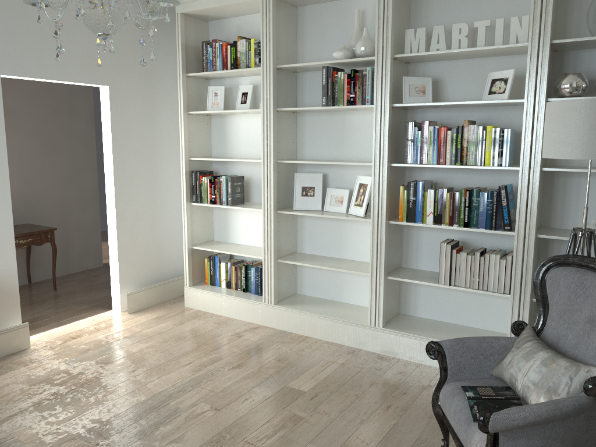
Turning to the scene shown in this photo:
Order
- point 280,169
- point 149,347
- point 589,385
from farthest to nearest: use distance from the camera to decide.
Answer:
point 280,169 → point 149,347 → point 589,385

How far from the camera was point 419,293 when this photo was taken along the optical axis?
13.1ft

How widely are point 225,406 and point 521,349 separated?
5.53 ft

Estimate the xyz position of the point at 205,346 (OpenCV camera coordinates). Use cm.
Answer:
(-70, 93, 394)

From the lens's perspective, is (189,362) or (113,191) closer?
(189,362)

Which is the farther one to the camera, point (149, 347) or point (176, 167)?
point (176, 167)

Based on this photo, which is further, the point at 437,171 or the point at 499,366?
the point at 437,171

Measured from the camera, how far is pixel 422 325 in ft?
12.6

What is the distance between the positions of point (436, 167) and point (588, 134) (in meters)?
1.50

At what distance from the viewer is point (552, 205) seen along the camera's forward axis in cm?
340

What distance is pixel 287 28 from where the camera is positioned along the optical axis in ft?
13.6

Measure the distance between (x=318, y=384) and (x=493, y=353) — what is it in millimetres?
1226

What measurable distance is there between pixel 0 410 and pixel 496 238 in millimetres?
3331

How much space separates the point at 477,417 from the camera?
214cm

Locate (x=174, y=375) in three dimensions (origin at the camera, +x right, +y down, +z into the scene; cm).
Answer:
(-82, 101, 345)

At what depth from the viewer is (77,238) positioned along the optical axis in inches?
239

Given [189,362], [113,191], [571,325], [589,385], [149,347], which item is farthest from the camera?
[113,191]

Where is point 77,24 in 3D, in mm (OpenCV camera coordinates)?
(-1751, -1580, 4092)

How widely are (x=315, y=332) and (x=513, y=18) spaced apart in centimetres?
260

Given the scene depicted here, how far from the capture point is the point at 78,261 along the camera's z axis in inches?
241

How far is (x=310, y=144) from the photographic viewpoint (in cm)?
433

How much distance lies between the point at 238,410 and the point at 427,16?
9.62 feet

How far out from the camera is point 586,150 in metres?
2.32
